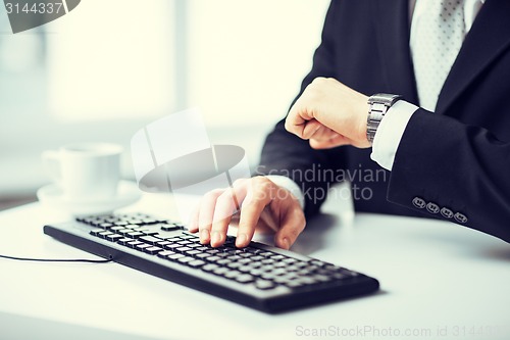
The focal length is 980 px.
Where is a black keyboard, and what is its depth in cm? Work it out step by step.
Location: (215, 265)
Endpoints: (47, 226), (374, 290)
Size in pixels = √((374 − 47)² + (290 − 226)²) = 333 px
Actual size ≈ 36.0 cm
Distance = focal length × actual size / size in pixels = 980 × 36.0 / 333 = 105.9 cm
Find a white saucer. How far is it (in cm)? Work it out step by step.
Location: (89, 205)
Endpoints: (41, 201), (139, 197)
Size in pixels = √((139 − 41)² + (201 − 197)²) = 98 px
Actual size ≈ 14.0 cm
Distance = focal length × actual size / size in pixels = 980 × 14.0 / 98 = 140.0 cm
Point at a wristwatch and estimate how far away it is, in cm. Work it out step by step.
Location: (377, 111)
Endpoints: (366, 138), (387, 94)
Size in pixels = √((387 − 366)² + (138 − 94)²) = 49 px
Actual size ≈ 6.2 cm
Distance = focal length × actual size / size in pixels = 980 × 6.2 / 49 = 124.0 cm
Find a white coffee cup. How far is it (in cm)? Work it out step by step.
Location: (85, 170)
Endpoints: (45, 166), (119, 173)
Size in pixels = √((119 − 45)² + (173 − 166)²) = 74 px
Actual size ≈ 10.7 cm
Distance = focal length × actual size / size in pixels = 980 × 10.7 / 74 = 141.7 cm
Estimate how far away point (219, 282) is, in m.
1.01
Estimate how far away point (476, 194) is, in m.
1.20
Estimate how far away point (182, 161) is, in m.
1.36
